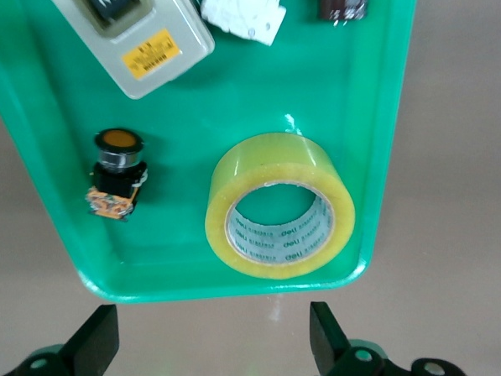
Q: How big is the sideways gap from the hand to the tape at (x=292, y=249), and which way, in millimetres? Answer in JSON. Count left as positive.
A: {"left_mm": -58}
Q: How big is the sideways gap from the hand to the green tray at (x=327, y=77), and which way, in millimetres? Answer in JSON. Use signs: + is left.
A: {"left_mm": -75}
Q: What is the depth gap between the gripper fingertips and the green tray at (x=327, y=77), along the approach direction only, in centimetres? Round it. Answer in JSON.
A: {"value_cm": 8}
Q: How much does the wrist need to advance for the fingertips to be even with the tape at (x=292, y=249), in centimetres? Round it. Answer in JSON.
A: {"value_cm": 11}
